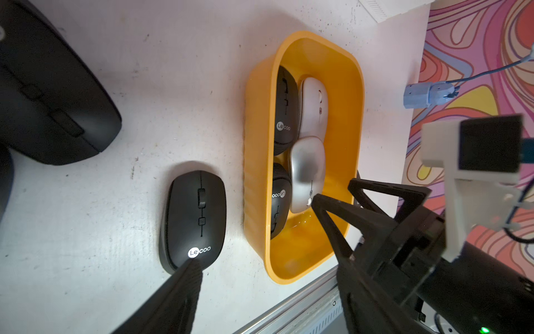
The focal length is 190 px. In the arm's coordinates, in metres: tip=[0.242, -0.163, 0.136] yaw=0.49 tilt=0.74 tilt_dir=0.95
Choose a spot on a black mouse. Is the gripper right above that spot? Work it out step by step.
Black mouse: at (193, 225)
Where the gripper would land: (198, 209)
Error right in the image ≈ -0.006 m
Error up in the image ≈ -0.013 m
Image right, in the arm's axes = (cos(yaw), sin(yaw)) = (cos(0.49), sin(0.49)) = (0.882, 0.471)
Image up, in the arm's axes = (-sin(yaw), cos(yaw)) = (-0.471, 0.882)
Move = error right · image right + error up · image up = -0.006 · (0.882, 0.471) + (-0.013) · (-0.471, 0.882) = (0.001, -0.014) m
Goal = tip + move = (0.242, -0.163) + (0.001, -0.014) = (0.243, -0.177) m
Distance to move = √(0.001² + (-0.014)²) = 0.014 m
Lined up (within 0.02 m)? 0.014 < 0.02, so yes
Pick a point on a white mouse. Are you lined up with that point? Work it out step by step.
White mouse: at (312, 92)
Where the gripper would land: (198, 209)
Error right in the image ≈ 0.155 m
Error up in the image ≈ 0.112 m
Image right, in the arm's axes = (cos(yaw), sin(yaw)) = (cos(0.49), sin(0.49)) = (0.882, 0.471)
Image up, in the arm's axes = (-sin(yaw), cos(yaw)) = (-0.471, 0.882)
Move = error right · image right + error up · image up = 0.155 · (0.882, 0.471) + 0.112 · (-0.471, 0.882) = (0.084, 0.172) m
Goal = tip + move = (0.242, -0.163) + (0.084, 0.172) = (0.326, 0.009) m
Distance to move = √(0.084² + 0.172²) = 0.191 m
Lined up (within 0.02 m)? 0.191 ≥ 0.02, so no
